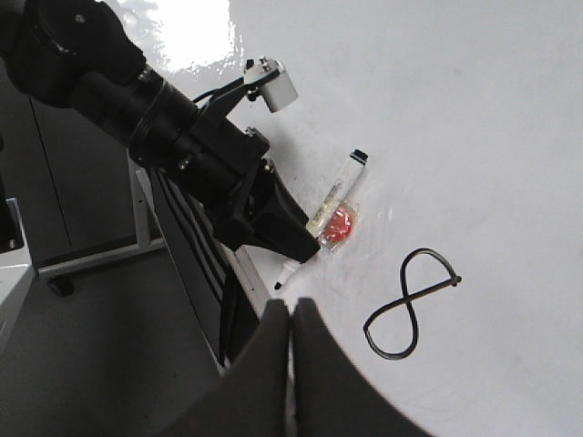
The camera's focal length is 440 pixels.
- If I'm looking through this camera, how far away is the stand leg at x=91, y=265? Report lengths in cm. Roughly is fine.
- 133 cm
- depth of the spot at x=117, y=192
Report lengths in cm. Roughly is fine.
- 124 cm
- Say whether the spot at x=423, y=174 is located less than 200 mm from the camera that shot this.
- no
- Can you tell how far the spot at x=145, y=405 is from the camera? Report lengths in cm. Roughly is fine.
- 117 cm
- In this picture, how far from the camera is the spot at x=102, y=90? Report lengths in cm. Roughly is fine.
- 28 cm
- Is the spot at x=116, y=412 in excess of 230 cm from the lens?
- no
